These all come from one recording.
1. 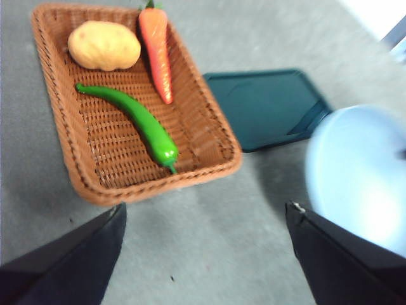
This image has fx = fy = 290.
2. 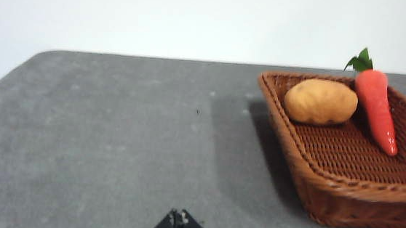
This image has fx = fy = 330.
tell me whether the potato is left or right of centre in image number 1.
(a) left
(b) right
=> (a)
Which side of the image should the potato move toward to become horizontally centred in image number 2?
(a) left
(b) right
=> (a)
